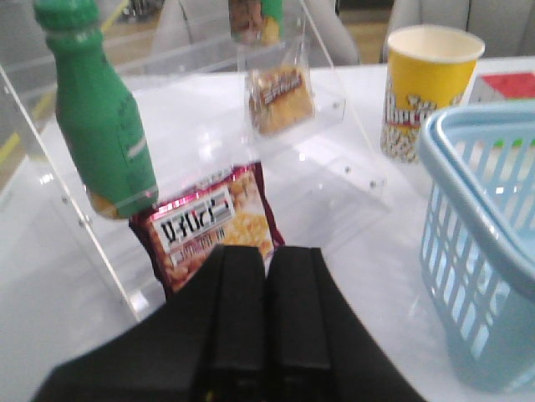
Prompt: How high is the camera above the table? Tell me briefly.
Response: It's 38.1 cm up.

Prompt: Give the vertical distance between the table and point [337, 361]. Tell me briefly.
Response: It's 31.1 cm up.

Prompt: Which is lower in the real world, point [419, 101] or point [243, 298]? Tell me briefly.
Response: Point [419, 101] is lower.

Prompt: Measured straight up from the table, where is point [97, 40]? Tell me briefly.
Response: Its height is 26.9 cm.

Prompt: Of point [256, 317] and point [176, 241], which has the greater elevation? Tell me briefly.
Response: Point [256, 317] is higher.

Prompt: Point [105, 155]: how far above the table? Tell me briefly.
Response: Its height is 17.9 cm.

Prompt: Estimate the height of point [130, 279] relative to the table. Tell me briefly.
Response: It's 0.0 cm up.

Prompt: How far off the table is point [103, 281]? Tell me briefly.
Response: It's 0.0 cm up.

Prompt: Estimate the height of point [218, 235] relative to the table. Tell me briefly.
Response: It's 8.2 cm up.

